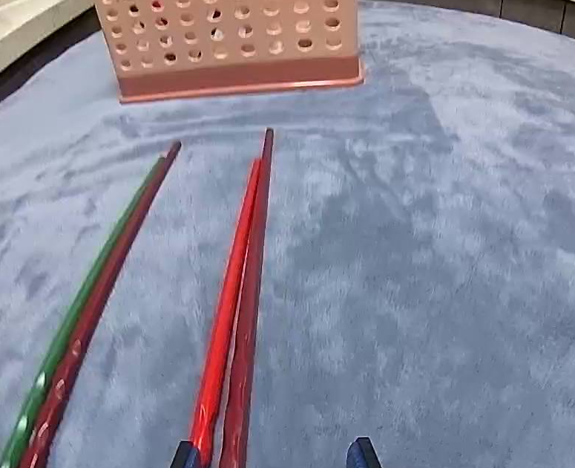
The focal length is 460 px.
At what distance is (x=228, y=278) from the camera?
0.183m

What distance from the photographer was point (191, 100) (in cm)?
32.0

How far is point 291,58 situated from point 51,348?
236 millimetres

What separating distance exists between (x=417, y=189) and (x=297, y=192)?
0.188ft

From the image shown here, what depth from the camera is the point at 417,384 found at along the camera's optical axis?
5.66 inches

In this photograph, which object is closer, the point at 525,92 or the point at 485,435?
the point at 485,435

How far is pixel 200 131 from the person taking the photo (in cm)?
27.8

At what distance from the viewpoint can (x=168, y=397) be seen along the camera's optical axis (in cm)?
14.9

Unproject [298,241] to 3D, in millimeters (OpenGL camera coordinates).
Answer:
(5, -3, -198)

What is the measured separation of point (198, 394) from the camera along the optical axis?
0.481 feet

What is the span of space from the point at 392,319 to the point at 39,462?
13.9 centimetres

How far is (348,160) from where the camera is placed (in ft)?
0.776

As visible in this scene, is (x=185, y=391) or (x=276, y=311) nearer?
(x=185, y=391)

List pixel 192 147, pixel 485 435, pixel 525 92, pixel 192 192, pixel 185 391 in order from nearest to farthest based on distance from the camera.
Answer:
pixel 485 435 → pixel 185 391 → pixel 192 192 → pixel 192 147 → pixel 525 92

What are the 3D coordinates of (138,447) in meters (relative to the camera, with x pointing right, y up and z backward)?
(-0.050, -0.069, -0.135)

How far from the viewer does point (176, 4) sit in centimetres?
28.1

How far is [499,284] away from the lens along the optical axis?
170 millimetres

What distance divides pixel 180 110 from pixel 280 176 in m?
0.120

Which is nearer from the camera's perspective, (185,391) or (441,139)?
(185,391)

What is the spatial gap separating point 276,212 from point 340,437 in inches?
4.32

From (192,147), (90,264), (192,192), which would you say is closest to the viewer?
(90,264)

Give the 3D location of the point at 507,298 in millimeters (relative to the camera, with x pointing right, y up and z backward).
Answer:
(86, -21, -165)

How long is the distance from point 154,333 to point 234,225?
0.064 metres
